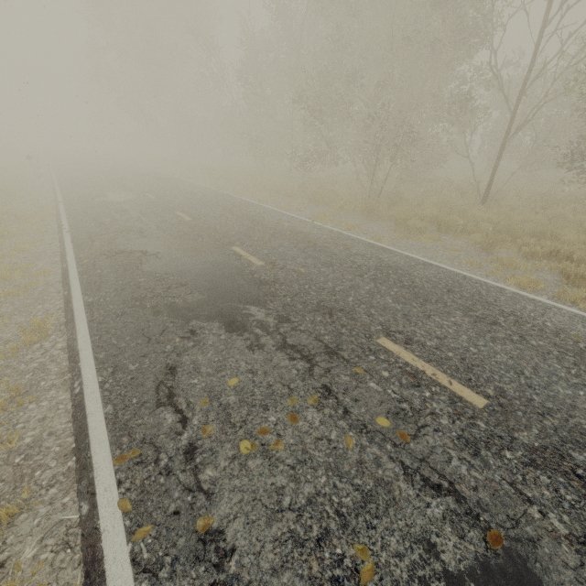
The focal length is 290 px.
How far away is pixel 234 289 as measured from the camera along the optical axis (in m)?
5.83

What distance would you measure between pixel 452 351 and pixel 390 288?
193 centimetres

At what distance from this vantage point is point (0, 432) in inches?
133

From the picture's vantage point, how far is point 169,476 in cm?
276

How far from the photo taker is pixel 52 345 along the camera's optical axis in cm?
473

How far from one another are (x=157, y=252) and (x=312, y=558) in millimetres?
7337

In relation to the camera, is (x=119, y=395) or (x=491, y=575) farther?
(x=119, y=395)

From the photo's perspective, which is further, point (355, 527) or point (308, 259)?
point (308, 259)

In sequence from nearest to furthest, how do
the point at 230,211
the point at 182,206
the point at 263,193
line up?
1. the point at 230,211
2. the point at 182,206
3. the point at 263,193

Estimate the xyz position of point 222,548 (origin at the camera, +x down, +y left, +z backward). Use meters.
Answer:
(1.98, 0.55, -2.27)

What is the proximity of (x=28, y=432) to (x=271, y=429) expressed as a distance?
9.28 ft

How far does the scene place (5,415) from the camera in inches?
142

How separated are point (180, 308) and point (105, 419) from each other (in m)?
2.29

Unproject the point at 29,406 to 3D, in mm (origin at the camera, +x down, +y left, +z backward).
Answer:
(1438, 3320, -3695)

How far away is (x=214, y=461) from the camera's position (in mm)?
2855

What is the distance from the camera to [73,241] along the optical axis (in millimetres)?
8805

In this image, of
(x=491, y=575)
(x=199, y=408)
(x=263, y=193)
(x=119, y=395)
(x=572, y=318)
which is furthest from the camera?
(x=263, y=193)

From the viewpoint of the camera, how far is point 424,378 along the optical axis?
3.69 metres

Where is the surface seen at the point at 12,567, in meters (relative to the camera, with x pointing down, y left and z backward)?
(2.18, 2.23, -2.33)

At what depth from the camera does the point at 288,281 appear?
6.09 m
